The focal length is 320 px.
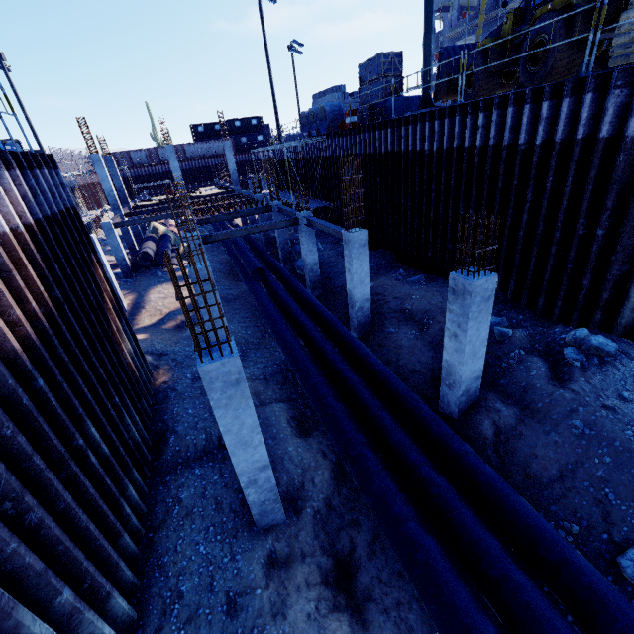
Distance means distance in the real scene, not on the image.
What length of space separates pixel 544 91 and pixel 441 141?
3758mm

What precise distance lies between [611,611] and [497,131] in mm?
10735

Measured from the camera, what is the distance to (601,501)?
18.7 feet

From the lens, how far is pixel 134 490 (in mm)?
6906

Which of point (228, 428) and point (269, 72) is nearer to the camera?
point (228, 428)

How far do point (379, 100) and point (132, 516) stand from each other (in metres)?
17.3

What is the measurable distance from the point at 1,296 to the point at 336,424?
20.1 ft

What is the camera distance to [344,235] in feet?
34.6

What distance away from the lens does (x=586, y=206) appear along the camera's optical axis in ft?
25.3

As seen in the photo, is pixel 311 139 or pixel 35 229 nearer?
pixel 35 229

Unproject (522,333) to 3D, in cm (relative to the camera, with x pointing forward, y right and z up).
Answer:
(864, 560, -45)

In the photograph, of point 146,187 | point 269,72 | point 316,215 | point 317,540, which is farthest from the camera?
point 146,187

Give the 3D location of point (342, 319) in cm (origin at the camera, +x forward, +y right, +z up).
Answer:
(1374, 110, -11)

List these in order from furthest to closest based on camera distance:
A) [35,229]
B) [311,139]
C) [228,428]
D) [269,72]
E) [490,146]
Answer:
[269,72]
[311,139]
[490,146]
[35,229]
[228,428]

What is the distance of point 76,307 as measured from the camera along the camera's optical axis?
6773 mm

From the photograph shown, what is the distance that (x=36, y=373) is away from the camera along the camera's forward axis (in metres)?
4.76

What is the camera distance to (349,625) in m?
5.49

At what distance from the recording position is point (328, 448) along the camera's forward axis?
8672mm

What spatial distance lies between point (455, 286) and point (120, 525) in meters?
7.85

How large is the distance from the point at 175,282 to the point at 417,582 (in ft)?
17.5

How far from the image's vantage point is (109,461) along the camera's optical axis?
6.26 m

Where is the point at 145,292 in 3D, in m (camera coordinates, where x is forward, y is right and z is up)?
(19.41, -10.52, 1.49)

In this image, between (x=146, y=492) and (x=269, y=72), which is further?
(x=269, y=72)
